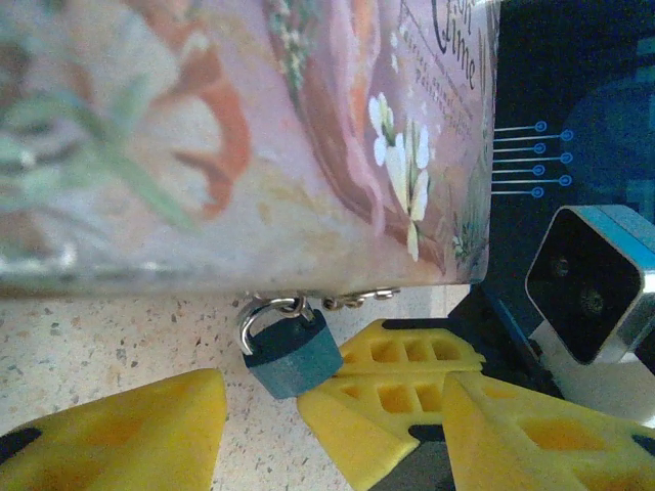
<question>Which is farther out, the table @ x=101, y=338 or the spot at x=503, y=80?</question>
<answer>Probably the spot at x=503, y=80.</answer>
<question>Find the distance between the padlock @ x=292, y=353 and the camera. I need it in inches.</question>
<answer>4.4 in or so.</answer>
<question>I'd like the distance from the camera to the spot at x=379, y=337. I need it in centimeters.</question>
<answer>Maybe 15.1 cm.</answer>
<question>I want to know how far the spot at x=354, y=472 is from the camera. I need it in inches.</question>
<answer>5.1 in.</answer>
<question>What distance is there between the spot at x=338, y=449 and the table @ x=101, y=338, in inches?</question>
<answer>About 3.2 in apart.</answer>
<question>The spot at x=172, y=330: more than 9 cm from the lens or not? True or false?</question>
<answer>True</answer>
